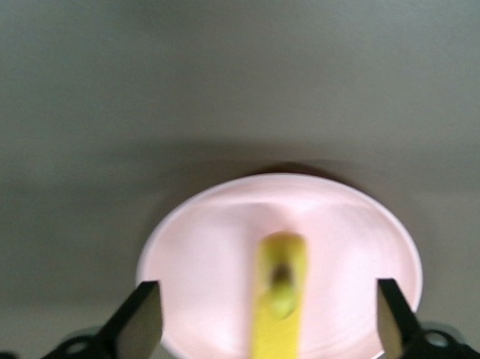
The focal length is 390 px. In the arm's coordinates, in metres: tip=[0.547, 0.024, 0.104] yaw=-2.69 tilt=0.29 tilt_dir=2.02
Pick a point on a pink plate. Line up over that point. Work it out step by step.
Pink plate: at (199, 252)
Where the gripper would land: (276, 181)
Offset right in the picture ≈ -0.057 m
Offset up in the picture ≈ -0.058 m
Picture right, in the arm's axes = (cos(yaw), sin(yaw)) = (cos(-2.69), sin(-2.69)) = (-0.900, -0.436)
Picture up, in the arm's axes = (-sin(yaw), cos(yaw)) = (0.436, -0.900)
Move = offset right * picture right + offset up * picture up = -0.057 * (-0.900, -0.436) + (-0.058) * (0.436, -0.900) = (0.026, 0.077) m
Target = tip + move = (0.547, 0.024) + (0.026, 0.077) = (0.573, 0.101) m
Length of the move = sqrt(0.026^2 + 0.077^2) = 0.081 m
Already lined up (within 0.02 m)? 0.081 >= 0.02, so no
